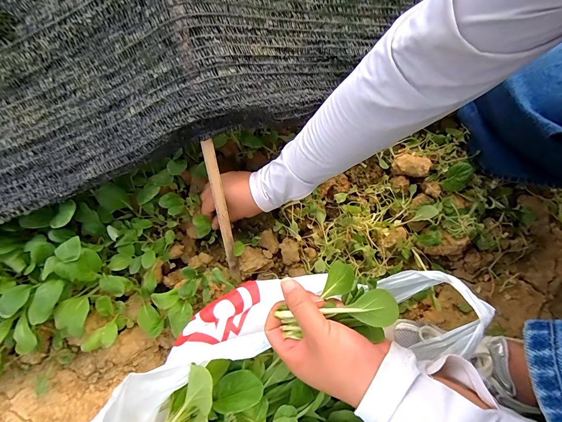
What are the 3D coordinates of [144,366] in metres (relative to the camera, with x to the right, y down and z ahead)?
(-0.190, 0.217, 0.416)

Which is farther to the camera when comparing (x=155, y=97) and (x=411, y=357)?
(x=155, y=97)

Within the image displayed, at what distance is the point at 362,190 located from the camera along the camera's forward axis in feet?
1.646

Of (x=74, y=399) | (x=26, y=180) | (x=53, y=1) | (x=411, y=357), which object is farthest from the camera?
(x=74, y=399)

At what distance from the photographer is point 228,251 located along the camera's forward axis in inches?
16.37

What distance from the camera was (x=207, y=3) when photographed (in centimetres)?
32.1

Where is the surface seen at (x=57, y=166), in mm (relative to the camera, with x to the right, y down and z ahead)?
(-265, -52, 354)

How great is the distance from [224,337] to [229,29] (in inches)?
12.90

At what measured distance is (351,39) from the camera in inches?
16.54

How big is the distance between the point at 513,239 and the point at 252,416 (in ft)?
1.563

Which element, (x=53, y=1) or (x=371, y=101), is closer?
(x=371, y=101)

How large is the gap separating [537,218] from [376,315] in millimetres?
423

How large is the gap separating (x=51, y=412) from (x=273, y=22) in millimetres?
569

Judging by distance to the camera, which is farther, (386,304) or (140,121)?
(140,121)

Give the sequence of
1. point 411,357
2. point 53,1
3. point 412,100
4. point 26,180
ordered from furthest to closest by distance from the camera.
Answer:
1. point 26,180
2. point 53,1
3. point 412,100
4. point 411,357

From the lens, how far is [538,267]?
1.578 feet

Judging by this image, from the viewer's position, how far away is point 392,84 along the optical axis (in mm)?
265

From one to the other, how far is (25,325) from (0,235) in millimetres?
113

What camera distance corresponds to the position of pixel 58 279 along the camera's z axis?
0.359 metres

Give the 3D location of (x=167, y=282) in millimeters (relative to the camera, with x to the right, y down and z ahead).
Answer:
(-167, 105, 440)

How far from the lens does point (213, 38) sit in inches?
12.81

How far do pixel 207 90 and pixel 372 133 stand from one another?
0.181 metres

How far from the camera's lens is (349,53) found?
423mm
